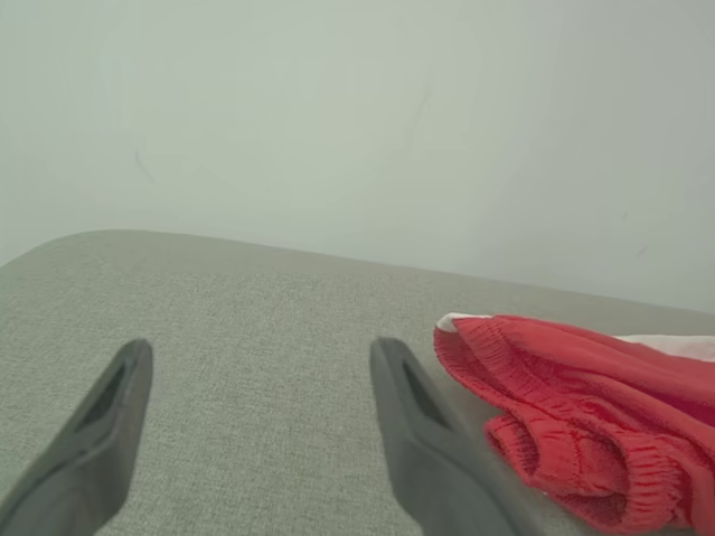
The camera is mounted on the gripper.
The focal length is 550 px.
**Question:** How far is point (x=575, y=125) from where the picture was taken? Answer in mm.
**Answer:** about 638 mm

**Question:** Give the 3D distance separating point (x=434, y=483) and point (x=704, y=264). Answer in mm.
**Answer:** about 714 mm

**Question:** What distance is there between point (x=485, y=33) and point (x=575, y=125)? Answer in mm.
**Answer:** about 136 mm

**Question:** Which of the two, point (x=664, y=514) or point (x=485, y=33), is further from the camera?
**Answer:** point (x=485, y=33)

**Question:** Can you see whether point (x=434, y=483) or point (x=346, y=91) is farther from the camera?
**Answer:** point (x=346, y=91)

